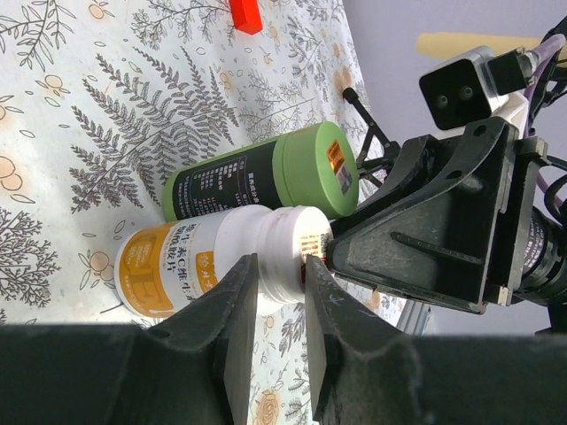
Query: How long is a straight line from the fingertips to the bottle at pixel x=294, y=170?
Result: I estimate 0.051 m.
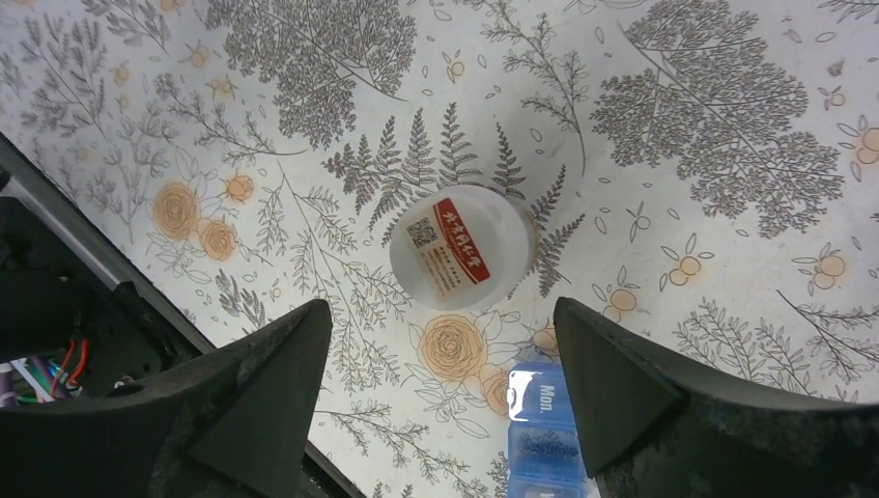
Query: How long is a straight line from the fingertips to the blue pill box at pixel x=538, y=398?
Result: I estimate 0.107 m.
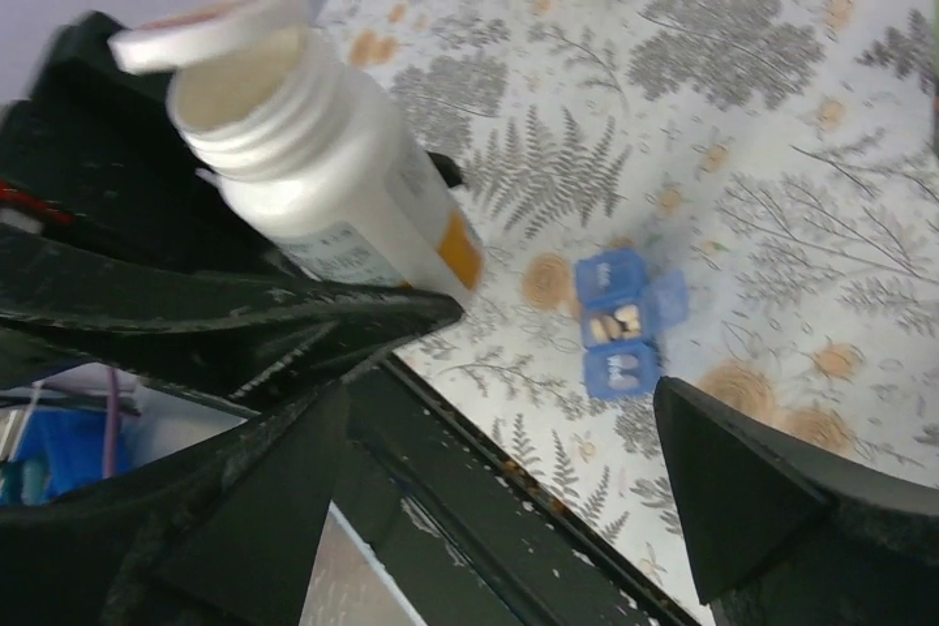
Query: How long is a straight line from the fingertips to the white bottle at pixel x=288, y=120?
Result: I estimate 0.081 m.
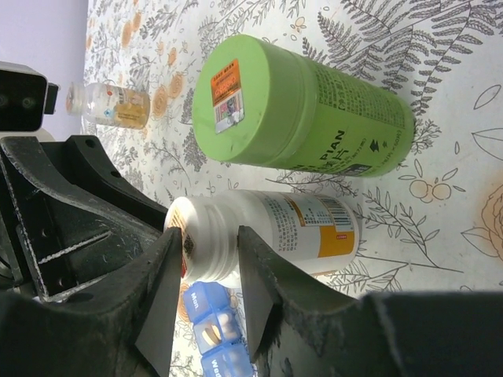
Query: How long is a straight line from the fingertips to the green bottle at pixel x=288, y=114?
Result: I estimate 0.061 m.
